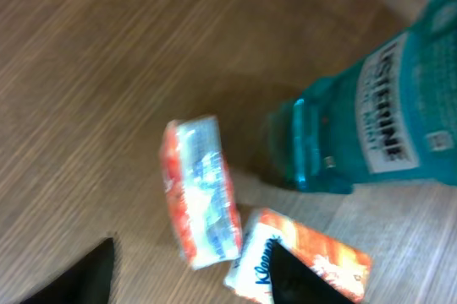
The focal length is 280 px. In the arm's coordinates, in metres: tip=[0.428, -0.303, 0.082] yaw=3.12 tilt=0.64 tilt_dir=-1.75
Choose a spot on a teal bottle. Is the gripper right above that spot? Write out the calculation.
Teal bottle: at (369, 129)
Where the gripper would land: (182, 239)
Gap right in the image ~ 0.082 m
Gap up in the image ~ 0.051 m
Image right, in the arm's axes = (cos(yaw), sin(yaw)) = (cos(3.12), sin(3.12)) = (-1.000, 0.022)
Image up, in the arm's axes = (-sin(yaw), cos(yaw)) = (-0.022, -1.000)
Move = gap right * image right + gap up * image up = 0.082 * (-1.000, 0.022) + 0.051 * (-0.022, -1.000) = (-0.083, -0.049) m
Goal = tip + move = (0.428, -0.303) + (-0.083, -0.049) = (0.345, -0.352) m
Distance to move = sqrt((-0.083)**2 + (-0.049)**2) = 0.096 m
Lined up (within 0.02 m)? 0.096 >= 0.02, so no
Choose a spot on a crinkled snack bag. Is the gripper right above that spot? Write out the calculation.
Crinkled snack bag: at (204, 215)
Where the gripper would land: (182, 239)
Gap right in the image ~ 0.011 m
Gap up in the image ~ 0.011 m
Image right, in the arm's axes = (cos(yaw), sin(yaw)) = (cos(3.12), sin(3.12)) = (-1.000, 0.022)
Image up, in the arm's axes = (-sin(yaw), cos(yaw)) = (-0.022, -1.000)
Move = gap right * image right + gap up * image up = 0.011 * (-1.000, 0.022) + 0.011 * (-0.022, -1.000) = (-0.011, -0.011) m
Goal = tip + move = (0.428, -0.303) + (-0.011, -0.011) = (0.417, -0.314) m
Distance to move = sqrt((-0.011)**2 + (-0.011)**2) = 0.016 m
Lined up (within 0.02 m)? 0.016 < 0.02, so yes
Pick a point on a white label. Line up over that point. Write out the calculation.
White label: at (390, 154)
Where the gripper would land: (182, 239)
Gap right in the image ~ 0.084 m
Gap up in the image ~ 0.038 m
Image right, in the arm's axes = (cos(yaw), sin(yaw)) = (cos(3.12), sin(3.12)) = (-1.000, 0.022)
Image up, in the arm's axes = (-sin(yaw), cos(yaw)) = (-0.022, -1.000)
Move = gap right * image right + gap up * image up = 0.084 * (-1.000, 0.022) + 0.038 * (-0.022, -1.000) = (-0.085, -0.036) m
Goal = tip + move = (0.428, -0.303) + (-0.085, -0.036) = (0.343, -0.339) m
Distance to move = sqrt((-0.085)**2 + (-0.036)**2) = 0.092 m
Lined up to begin with (within 0.02 m)? 0.092 >= 0.02, so no
